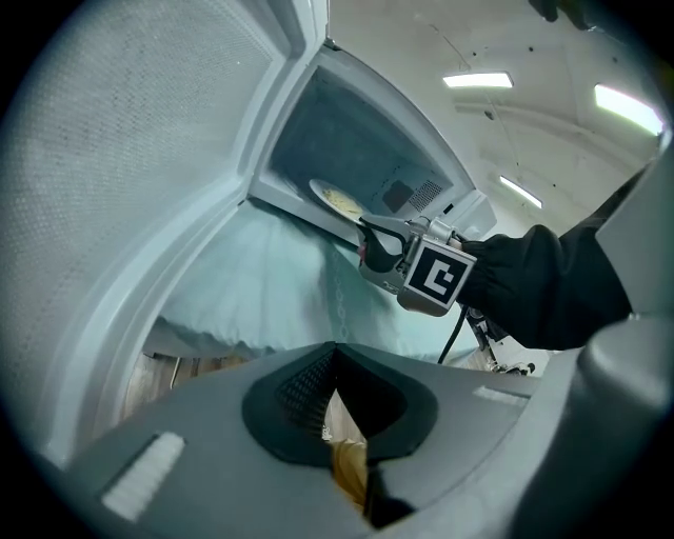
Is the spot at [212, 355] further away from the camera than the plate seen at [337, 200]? no
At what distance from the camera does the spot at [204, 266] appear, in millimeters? 128 mm
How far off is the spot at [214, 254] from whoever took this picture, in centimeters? 14.2 cm
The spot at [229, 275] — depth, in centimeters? 14.0 cm
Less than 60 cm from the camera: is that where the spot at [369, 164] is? yes
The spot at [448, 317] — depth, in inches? 16.6 in
